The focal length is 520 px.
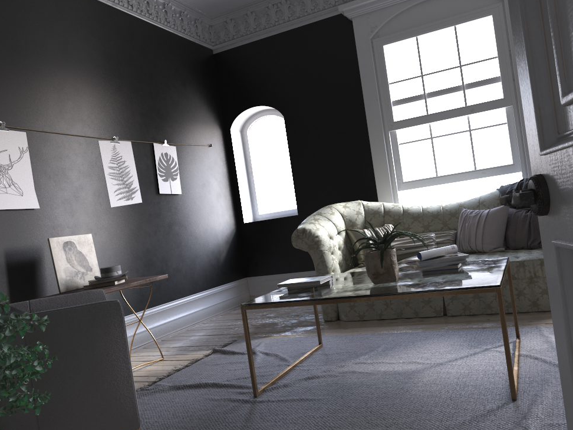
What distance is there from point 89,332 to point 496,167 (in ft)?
16.3

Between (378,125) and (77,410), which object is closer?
(77,410)

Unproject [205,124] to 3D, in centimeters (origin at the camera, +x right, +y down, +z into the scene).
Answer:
(-106, -118, 689)

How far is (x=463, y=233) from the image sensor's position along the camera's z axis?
5.11 metres

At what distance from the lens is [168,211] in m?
5.94

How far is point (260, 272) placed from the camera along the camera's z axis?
7.18m

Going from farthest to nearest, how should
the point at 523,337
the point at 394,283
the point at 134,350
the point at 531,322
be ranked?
1. the point at 134,350
2. the point at 531,322
3. the point at 523,337
4. the point at 394,283

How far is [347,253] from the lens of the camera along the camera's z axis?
5.45 m

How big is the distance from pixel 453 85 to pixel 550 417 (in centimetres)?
444

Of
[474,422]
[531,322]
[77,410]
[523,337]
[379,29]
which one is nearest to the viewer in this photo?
[77,410]

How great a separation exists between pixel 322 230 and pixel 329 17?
2983 mm

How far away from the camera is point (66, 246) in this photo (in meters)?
4.23

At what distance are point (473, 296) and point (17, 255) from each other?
12.3ft

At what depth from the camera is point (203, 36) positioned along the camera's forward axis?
706cm

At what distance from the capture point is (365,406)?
2.68 m

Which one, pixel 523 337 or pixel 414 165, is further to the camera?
pixel 414 165

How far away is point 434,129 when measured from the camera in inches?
240

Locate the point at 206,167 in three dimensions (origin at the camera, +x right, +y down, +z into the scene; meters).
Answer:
(-1.03, -0.61, 6.77)

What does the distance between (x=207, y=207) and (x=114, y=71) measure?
200 centimetres

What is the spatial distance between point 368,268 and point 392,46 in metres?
3.91

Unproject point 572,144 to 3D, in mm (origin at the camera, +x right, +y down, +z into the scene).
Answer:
(432, -107, 790)

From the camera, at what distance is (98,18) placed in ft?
17.6

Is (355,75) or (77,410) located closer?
(77,410)
